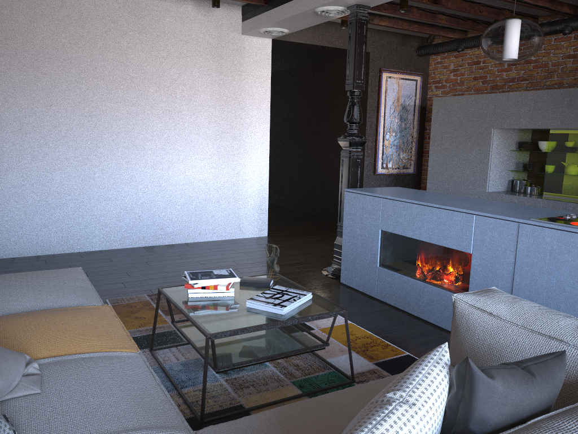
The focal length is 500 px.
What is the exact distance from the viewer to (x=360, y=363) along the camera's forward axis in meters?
2.85

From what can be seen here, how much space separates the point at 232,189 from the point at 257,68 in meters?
1.47

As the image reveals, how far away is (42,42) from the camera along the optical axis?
4.82 meters

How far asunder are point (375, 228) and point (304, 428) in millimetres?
2574

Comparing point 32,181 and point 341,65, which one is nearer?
point 32,181

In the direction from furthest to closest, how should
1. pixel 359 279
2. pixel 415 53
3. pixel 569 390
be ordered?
1. pixel 415 53
2. pixel 359 279
3. pixel 569 390

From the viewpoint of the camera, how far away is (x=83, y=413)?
1524 mm

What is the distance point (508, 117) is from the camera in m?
5.46

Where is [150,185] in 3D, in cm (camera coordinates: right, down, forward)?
(-153, -39, 556)

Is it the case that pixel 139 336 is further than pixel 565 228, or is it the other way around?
pixel 139 336

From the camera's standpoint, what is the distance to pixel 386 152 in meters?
7.11

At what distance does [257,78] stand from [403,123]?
237 centimetres

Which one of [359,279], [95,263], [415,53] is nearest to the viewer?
[359,279]

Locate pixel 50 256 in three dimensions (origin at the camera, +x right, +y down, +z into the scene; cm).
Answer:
(-241, 37, 506)

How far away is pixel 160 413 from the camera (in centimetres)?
161

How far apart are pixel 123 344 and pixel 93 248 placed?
3.51 m

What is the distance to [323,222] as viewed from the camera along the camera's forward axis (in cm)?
757

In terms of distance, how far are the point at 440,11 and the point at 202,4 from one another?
270 centimetres

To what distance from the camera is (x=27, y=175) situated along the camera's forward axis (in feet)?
16.2

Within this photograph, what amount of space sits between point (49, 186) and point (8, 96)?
92cm

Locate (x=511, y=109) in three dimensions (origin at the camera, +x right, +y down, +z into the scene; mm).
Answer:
(2409, -1195, 5429)

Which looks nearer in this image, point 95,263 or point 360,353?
point 360,353

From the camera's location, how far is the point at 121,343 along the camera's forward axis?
84.6 inches
